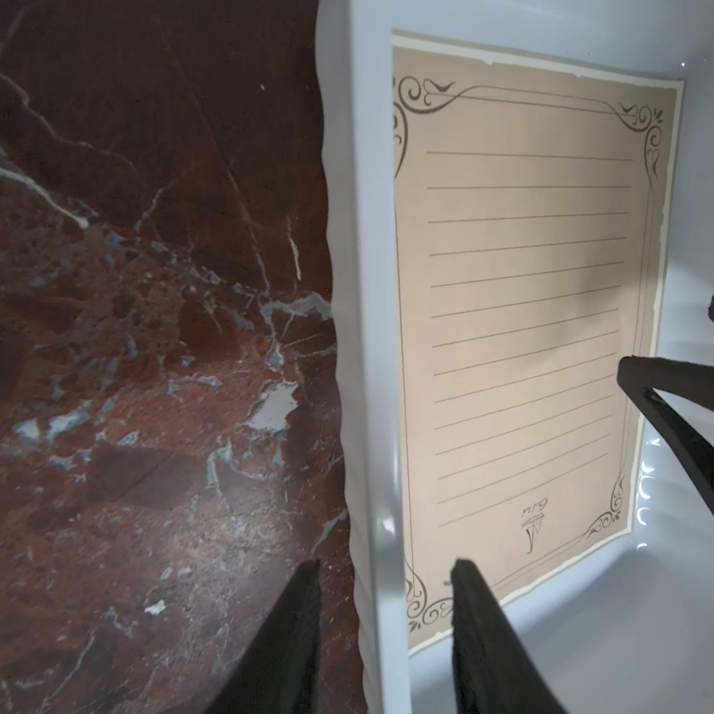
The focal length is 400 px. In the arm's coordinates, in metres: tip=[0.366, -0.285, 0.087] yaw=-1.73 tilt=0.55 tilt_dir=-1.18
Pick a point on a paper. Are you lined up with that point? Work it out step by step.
Paper: at (530, 150)
Going straight down, the gripper lands at: (302, 460)
Offset right in the picture ≈ 0.103 m
Offset up in the picture ≈ 0.116 m
Picture right, in the arm's axes = (cos(yaw), sin(yaw)) = (cos(-1.73), sin(-1.73)) = (-0.159, -0.987)
Picture up, in the arm's axes = (-sin(yaw), cos(yaw)) = (0.987, -0.159)
Move = offset right × picture right + offset up × picture up = 0.103 × (-0.159, -0.987) + 0.116 × (0.987, -0.159) = (0.098, -0.120) m
Target = tip + move = (0.366, -0.285) + (0.098, -0.120) = (0.464, -0.405) m
Distance to move = √(0.098² + (-0.120)²) = 0.155 m
Lined up (within 0.02 m)? 0.155 ≥ 0.02, so no
